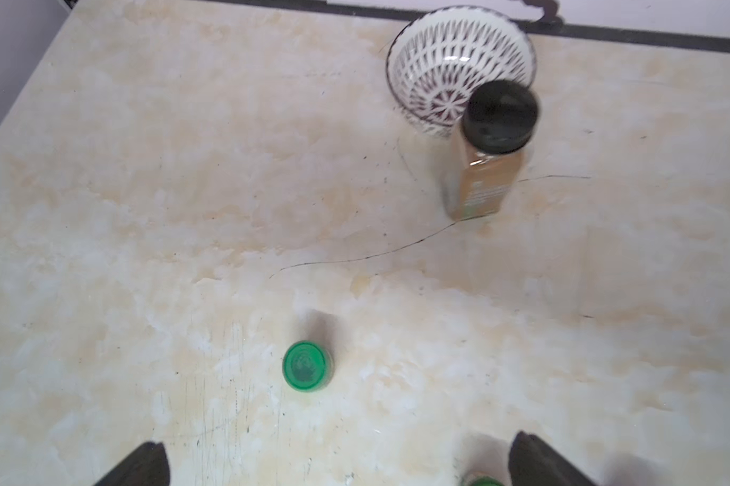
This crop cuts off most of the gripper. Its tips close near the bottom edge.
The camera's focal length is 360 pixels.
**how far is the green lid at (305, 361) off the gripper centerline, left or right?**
24 millimeters to the left

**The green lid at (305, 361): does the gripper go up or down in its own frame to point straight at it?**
down

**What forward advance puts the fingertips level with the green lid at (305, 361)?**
134 millimeters

